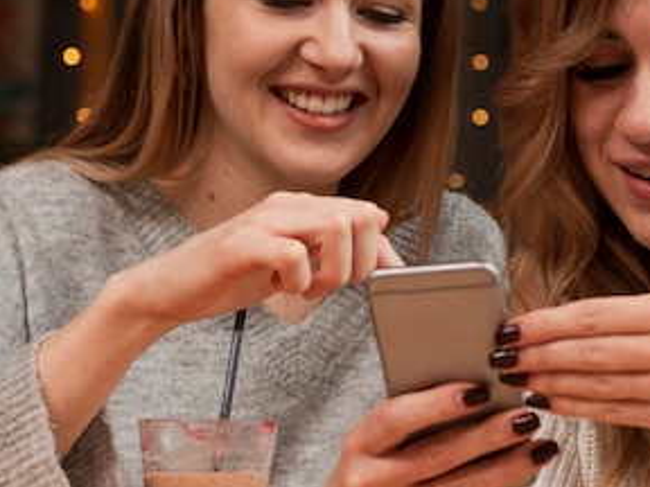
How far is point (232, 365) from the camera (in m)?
2.167
